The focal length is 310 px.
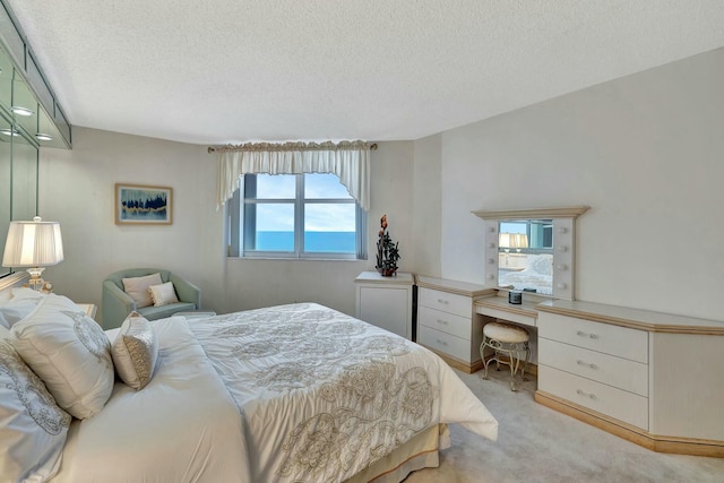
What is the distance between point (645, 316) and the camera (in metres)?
2.11

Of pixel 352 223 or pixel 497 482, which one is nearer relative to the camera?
pixel 497 482

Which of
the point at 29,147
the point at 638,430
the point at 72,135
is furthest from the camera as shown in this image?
the point at 72,135

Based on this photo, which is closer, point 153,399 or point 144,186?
point 153,399

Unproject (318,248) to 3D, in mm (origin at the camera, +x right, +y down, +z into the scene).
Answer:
(-602, 94, 4297)

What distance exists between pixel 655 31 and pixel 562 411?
101 inches

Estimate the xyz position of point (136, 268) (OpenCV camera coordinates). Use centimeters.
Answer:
(-267, 32, 368)

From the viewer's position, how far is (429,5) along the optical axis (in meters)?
1.63

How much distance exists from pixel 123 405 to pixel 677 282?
3.27 metres

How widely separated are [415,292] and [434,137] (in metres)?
1.87

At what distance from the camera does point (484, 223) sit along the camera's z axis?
3.27 metres

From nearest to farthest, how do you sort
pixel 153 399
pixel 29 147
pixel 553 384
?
pixel 153 399 → pixel 553 384 → pixel 29 147

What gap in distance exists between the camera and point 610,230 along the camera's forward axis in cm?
246

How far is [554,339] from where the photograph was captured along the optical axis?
237cm

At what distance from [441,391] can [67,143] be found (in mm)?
4254

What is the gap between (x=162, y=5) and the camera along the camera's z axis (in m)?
1.64

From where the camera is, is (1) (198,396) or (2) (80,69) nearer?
(1) (198,396)

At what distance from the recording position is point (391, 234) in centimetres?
405

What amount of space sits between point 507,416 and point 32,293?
3.18 meters

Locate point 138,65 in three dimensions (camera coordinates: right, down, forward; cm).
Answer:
(-159, -125, 221)

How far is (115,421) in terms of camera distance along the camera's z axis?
42.9 inches

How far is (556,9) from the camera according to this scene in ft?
5.42

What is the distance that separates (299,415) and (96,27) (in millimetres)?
2430
